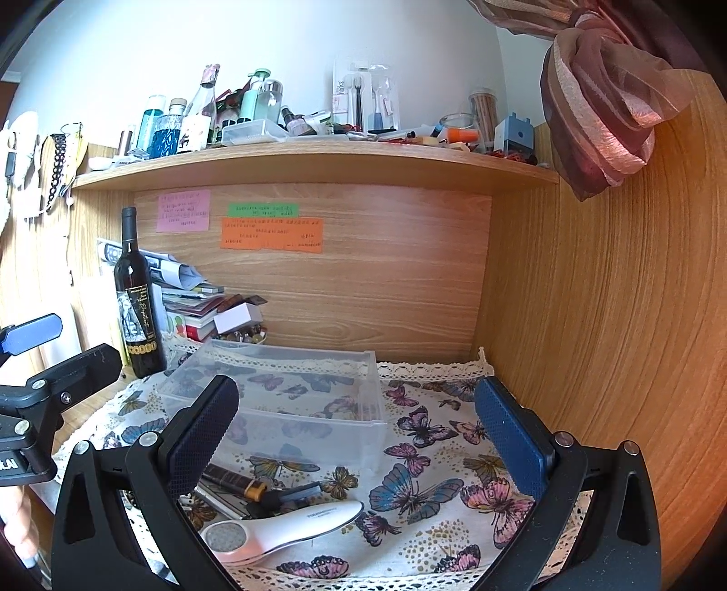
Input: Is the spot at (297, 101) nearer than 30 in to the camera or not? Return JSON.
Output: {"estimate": true}
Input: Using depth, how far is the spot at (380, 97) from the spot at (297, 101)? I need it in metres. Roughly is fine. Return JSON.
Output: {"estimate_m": 0.17}
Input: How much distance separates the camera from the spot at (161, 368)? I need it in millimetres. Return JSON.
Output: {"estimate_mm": 400}
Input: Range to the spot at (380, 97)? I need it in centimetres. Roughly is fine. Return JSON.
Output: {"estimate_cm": 40}
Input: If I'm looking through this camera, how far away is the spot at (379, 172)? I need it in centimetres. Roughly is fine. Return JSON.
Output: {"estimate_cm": 37}
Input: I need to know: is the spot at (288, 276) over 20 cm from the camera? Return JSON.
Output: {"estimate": true}
